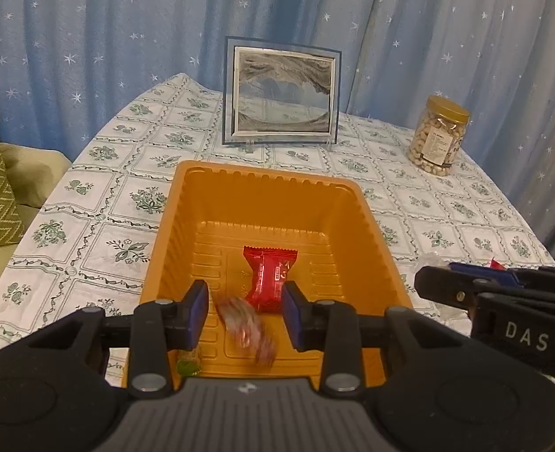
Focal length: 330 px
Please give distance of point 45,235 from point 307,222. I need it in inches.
Around 12 in.
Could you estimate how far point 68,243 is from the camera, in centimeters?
Around 30 cm.
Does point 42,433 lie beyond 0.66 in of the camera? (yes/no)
Yes.
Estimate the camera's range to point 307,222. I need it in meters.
Around 0.39 m.
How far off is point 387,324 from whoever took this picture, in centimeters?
Around 9 cm.
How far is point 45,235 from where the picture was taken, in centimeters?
Around 30 cm.
